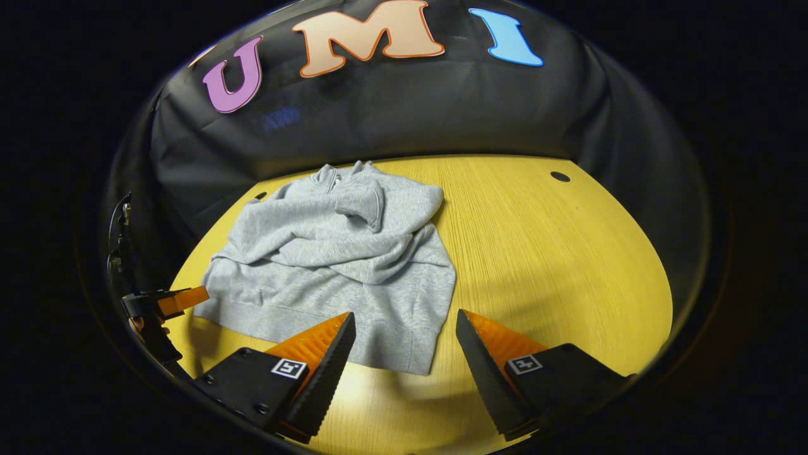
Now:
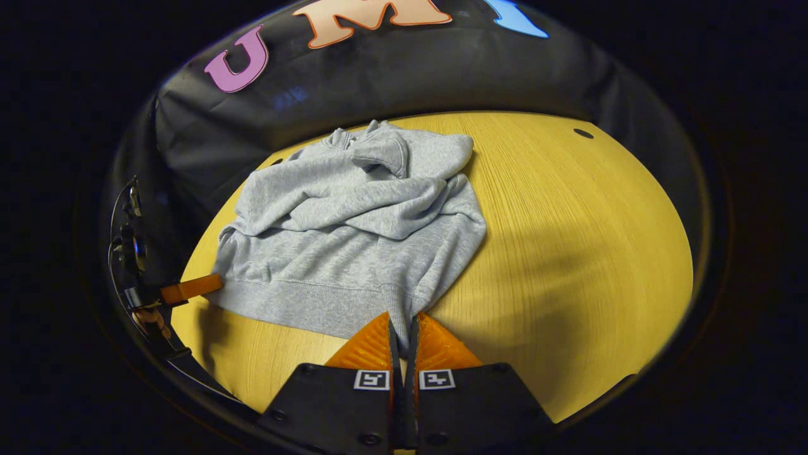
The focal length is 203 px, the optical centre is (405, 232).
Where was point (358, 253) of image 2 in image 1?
[338, 289]
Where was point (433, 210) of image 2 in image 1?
[403, 259]
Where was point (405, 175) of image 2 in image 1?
[379, 227]
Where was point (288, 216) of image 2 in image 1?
[277, 251]
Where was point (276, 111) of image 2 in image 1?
[269, 140]
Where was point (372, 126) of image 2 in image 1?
[356, 167]
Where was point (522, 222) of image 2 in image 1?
[477, 269]
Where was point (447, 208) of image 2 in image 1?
[416, 257]
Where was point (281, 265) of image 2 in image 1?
[272, 293]
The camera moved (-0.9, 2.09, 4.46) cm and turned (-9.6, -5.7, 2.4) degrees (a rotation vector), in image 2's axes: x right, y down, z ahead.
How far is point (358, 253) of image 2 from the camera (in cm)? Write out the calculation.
Match in image 1: (338, 289)
Lens distortion: too large to triangulate
Depth ≈ 20.6 cm
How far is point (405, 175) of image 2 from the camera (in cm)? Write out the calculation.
Match in image 1: (379, 227)
Lens distortion: too large to triangulate
Depth ≈ 22.3 cm
